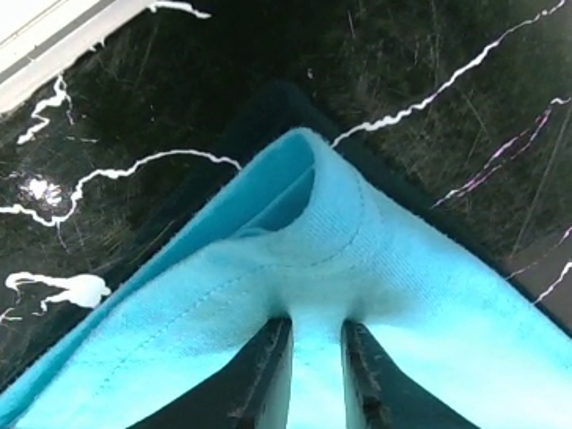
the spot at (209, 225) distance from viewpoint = 0.125 m
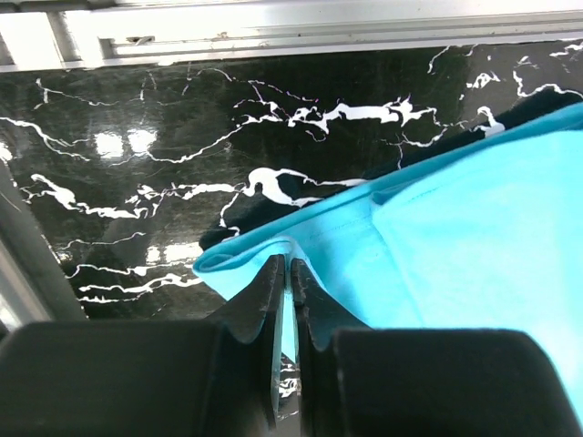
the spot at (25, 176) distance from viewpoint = 0.168 m
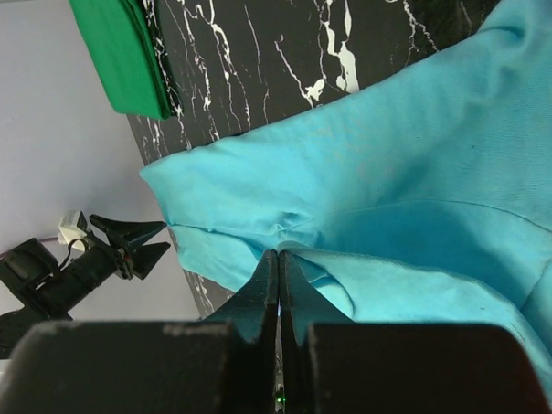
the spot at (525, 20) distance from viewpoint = 0.114 m
